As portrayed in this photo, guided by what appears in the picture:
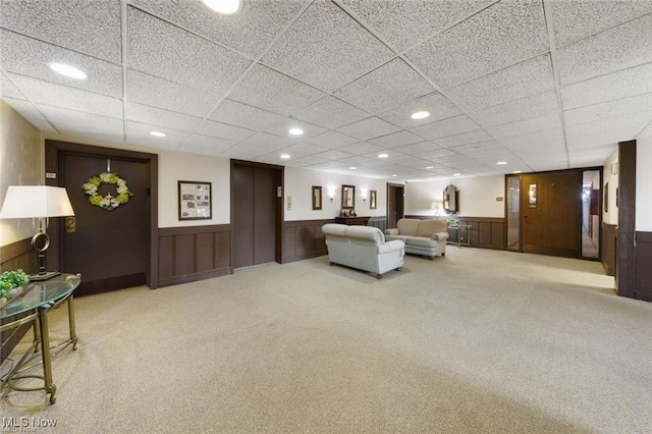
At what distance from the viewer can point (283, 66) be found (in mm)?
1729

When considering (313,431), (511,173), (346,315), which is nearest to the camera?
(313,431)

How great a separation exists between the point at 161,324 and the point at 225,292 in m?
1.09

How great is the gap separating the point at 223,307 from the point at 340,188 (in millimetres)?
4743

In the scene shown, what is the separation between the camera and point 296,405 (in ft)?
5.56

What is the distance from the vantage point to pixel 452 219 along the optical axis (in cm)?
845

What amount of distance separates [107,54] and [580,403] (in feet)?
12.6

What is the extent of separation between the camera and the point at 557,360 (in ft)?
7.14

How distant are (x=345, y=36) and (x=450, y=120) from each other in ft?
6.21

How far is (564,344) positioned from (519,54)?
2.63 metres

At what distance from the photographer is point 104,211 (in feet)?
12.8

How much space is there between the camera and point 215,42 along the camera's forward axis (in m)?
1.46

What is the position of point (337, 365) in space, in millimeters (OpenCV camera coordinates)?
(100, 1261, 2127)

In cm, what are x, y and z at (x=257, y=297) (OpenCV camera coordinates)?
(-101, 119, 369)

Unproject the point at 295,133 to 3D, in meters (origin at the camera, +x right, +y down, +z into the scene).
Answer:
(-0.40, -1.10, 3.32)

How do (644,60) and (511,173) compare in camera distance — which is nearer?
(644,60)

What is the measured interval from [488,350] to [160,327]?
3.39 m

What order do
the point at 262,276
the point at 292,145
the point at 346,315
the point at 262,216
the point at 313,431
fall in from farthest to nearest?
the point at 262,216 → the point at 262,276 → the point at 292,145 → the point at 346,315 → the point at 313,431

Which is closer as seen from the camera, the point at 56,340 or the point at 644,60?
the point at 644,60

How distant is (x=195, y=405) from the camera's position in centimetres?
171

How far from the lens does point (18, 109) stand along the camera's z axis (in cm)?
246

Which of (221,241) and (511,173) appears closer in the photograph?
(221,241)

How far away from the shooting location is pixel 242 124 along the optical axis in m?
2.95
